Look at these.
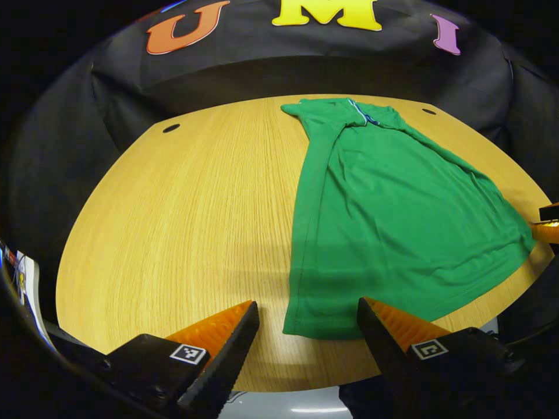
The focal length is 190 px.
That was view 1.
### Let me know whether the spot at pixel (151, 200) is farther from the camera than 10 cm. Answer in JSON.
{"answer": true}

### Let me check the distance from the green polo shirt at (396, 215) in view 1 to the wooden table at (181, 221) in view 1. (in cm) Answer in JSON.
{"answer_cm": 26.0}

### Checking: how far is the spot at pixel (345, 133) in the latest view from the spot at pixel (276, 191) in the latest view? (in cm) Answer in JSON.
{"answer_cm": 20.0}

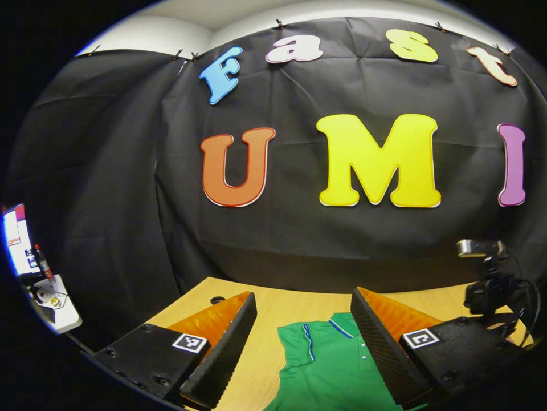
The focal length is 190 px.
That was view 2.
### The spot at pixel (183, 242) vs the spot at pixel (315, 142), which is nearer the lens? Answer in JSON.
{"answer": "spot at pixel (315, 142)"}

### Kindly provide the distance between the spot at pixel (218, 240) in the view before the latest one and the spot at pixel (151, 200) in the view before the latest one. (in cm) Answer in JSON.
{"answer_cm": 16.5}

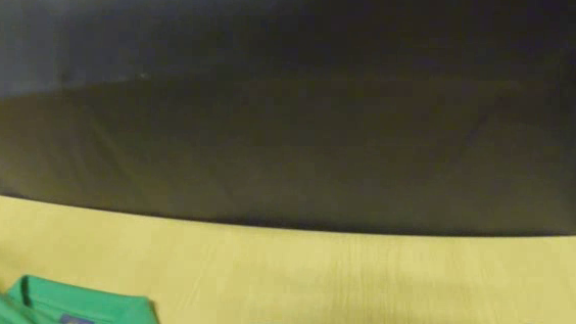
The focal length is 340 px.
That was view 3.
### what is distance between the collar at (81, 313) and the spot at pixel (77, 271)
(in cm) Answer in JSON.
{"answer_cm": 5.7}

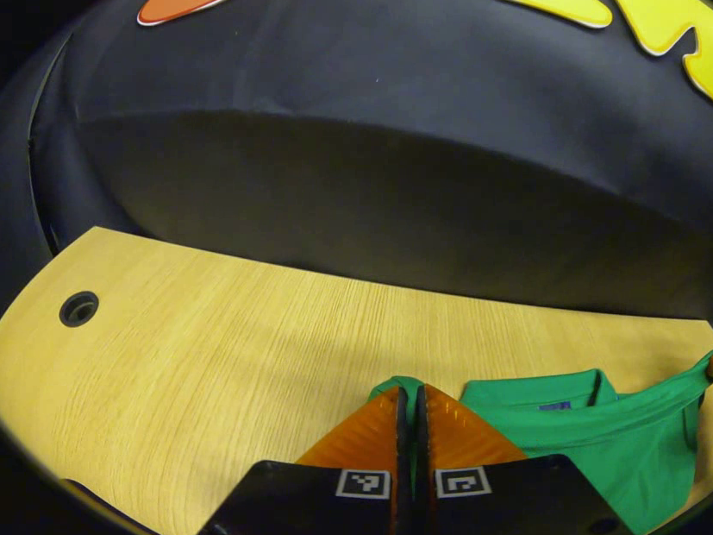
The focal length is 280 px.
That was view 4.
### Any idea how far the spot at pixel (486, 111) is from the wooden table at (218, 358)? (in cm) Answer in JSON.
{"answer_cm": 30.7}

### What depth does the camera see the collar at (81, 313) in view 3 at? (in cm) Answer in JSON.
{"answer_cm": 20.4}

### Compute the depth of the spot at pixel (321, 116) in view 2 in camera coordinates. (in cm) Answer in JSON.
{"answer_cm": 41.6}

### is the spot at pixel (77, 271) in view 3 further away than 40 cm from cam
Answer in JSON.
{"answer": false}

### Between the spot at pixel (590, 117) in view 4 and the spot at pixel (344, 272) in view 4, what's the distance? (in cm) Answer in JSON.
{"answer_cm": 27.1}

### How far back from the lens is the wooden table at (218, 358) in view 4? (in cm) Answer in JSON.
{"answer_cm": 22.2}

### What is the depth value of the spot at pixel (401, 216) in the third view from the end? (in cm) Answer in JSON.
{"answer_cm": 41.1}

